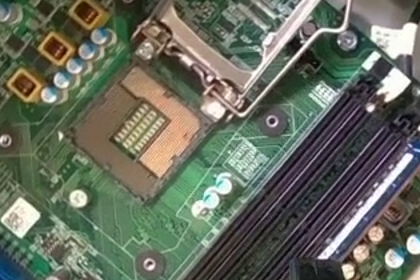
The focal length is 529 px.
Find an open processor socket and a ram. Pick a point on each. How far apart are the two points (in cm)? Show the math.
Open processor socket: at (139, 121), depth ≈ 20.8 cm
Ram: at (385, 179), depth ≈ 19.2 cm
Gap across the image ≈ 9.6 cm
Depth gap = 20.8 − 19.2 = 1.6 cm
Total distance = √(gap across the image² + depth gap²) = √(9.6² + 1.6²) = 9.7 cm
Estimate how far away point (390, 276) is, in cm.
21.1
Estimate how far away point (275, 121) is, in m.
0.208
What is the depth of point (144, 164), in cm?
20.7
